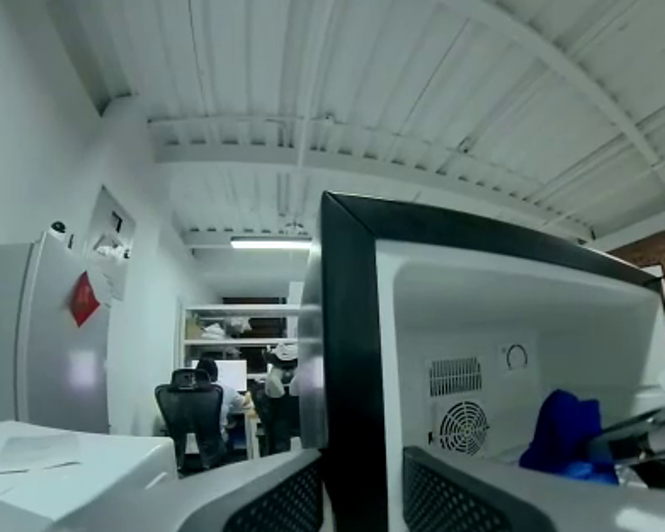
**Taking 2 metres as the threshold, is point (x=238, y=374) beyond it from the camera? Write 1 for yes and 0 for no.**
1

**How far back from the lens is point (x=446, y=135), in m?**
2.00

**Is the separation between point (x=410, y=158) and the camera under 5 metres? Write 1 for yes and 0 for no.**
1

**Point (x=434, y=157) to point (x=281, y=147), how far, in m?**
1.37

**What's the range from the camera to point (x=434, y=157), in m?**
2.27

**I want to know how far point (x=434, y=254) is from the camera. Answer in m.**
0.12

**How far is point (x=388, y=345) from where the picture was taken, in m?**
0.10

